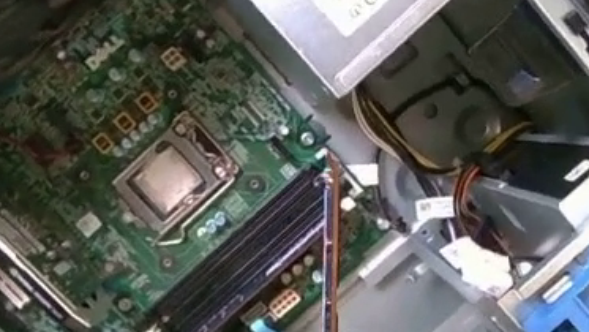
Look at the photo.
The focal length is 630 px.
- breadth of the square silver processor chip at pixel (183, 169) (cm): 6.7
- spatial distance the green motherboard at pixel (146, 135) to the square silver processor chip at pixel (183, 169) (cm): 3.2
